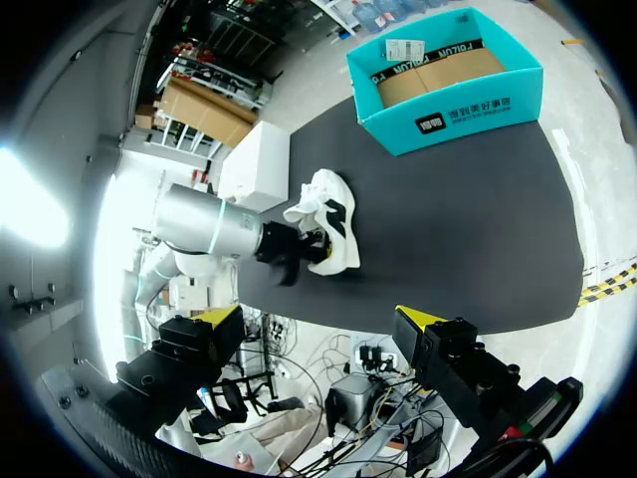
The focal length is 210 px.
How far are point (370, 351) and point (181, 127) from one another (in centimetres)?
528.2

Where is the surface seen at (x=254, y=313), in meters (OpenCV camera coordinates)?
(-0.699, 0.827, 2.049)

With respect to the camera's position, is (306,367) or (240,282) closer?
(240,282)

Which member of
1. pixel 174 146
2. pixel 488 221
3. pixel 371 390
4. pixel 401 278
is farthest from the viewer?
pixel 174 146

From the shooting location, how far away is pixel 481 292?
298 mm

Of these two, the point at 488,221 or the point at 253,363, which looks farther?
the point at 253,363

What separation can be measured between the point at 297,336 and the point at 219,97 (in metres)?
3.665

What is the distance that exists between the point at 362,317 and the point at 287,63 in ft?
14.227

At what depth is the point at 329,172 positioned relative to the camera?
53.4 centimetres

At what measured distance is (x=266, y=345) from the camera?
1.932 metres

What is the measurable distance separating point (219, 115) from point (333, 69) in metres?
2.077

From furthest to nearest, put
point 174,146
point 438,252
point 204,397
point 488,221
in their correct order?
1. point 174,146
2. point 204,397
3. point 438,252
4. point 488,221

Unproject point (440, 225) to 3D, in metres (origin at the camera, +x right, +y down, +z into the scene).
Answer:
(0.242, -0.019, 0.376)

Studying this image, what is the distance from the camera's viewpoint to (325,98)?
2.006 meters

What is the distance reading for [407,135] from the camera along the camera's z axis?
1.243ft

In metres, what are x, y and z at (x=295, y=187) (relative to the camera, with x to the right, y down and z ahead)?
(-0.088, -0.165, 0.720)

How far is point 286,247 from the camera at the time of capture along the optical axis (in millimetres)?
388

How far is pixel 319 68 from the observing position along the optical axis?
7.291 ft

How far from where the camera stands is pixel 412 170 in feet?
1.413

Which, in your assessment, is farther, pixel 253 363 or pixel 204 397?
pixel 253 363

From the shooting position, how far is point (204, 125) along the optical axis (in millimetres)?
3055

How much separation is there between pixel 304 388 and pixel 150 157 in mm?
5592

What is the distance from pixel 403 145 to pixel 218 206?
39.8 centimetres
